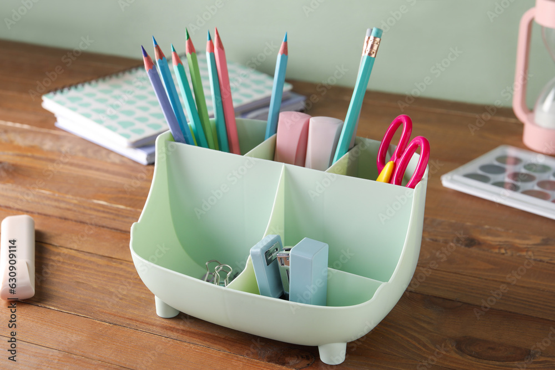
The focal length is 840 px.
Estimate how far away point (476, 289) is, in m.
0.629
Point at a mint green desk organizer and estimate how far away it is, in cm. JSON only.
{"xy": [290, 210], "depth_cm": 59.5}
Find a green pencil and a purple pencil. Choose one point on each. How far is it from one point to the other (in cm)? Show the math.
Green pencil: at (199, 92), depth ≈ 62.2 cm
Purple pencil: at (162, 98), depth ≈ 59.4 cm
Offset across the image ≈ 2.4 cm
Depth offset = 62.2 - 59.4 = 2.8 cm
Straight-line distance = sqrt(offset across the image^2 + depth offset^2) = sqrt(2.4^2 + 2.8^2) = 3.7 cm
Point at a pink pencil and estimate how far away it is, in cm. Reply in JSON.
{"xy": [226, 95], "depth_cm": 62.4}
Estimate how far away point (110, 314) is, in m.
0.594
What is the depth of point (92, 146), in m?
0.859
